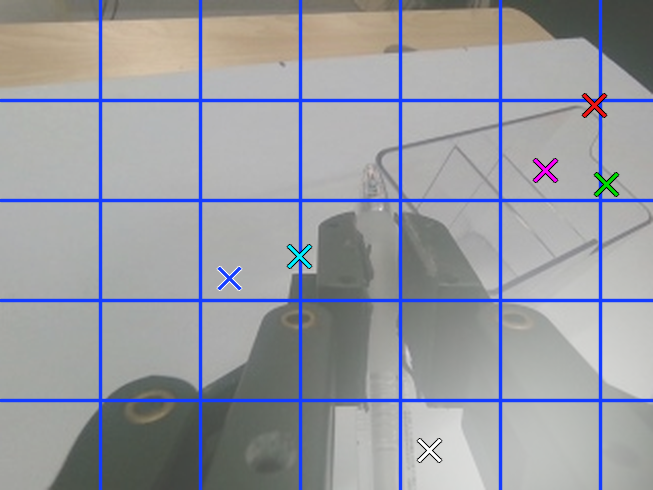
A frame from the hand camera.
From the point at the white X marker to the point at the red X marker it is 0.40 m.
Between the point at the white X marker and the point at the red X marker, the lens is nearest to the point at the white X marker.
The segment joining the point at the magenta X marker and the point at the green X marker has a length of 0.03 m.
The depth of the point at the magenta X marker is 0.22 m.
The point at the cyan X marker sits 0.24 m from the camera.
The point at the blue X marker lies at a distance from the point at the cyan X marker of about 0.04 m.
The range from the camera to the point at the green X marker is 0.21 m.
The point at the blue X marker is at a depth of 0.23 m.
